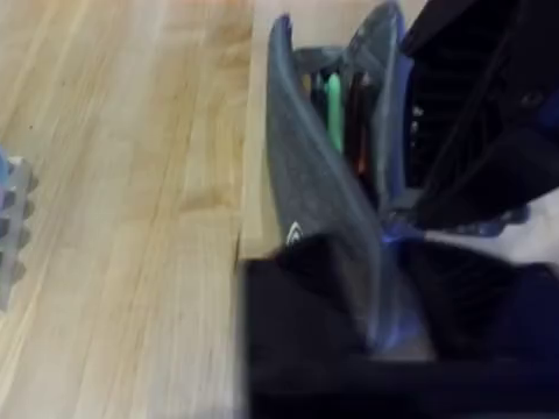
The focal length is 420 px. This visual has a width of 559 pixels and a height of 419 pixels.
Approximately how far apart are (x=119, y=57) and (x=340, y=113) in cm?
24.2

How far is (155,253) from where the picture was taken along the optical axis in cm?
30.1

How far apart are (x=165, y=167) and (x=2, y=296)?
146mm

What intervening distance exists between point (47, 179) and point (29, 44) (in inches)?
7.33

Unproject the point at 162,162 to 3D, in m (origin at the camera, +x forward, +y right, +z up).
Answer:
(0.343, -0.095, 0.038)

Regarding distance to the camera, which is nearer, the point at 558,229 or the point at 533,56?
the point at 533,56

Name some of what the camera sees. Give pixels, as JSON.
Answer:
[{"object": "bag", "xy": [327, 198]}]

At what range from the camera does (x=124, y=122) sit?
0.37 meters

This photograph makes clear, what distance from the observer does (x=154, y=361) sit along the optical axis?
26.3cm

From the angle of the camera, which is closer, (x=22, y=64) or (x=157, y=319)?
(x=157, y=319)

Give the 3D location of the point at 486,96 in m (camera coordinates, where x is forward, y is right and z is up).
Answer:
(0.122, 0.059, 0.032)

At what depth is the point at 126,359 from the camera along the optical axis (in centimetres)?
26.5

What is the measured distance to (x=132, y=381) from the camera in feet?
0.84

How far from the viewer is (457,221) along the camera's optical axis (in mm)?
147

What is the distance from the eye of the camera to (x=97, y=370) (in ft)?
0.86

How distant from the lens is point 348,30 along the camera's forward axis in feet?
1.33

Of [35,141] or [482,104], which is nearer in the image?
[482,104]

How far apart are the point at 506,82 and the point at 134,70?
0.36 metres
